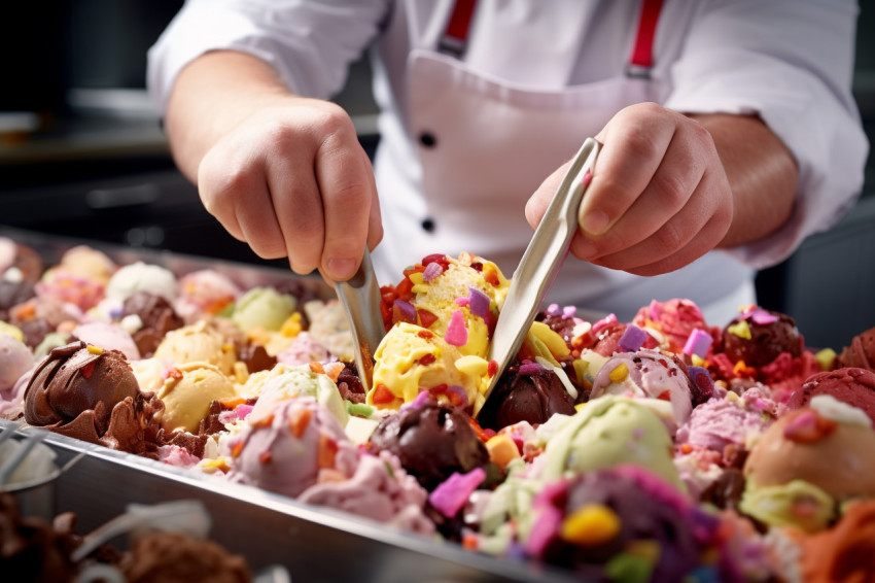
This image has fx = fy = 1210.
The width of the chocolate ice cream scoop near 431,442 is 6 cm.
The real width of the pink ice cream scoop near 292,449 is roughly 6 cm.
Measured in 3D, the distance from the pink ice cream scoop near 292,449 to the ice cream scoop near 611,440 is 15 cm.
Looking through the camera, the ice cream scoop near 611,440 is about 57 cm away.
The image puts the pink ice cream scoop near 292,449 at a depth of 58 cm.
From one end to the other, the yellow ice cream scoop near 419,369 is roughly 6 cm.
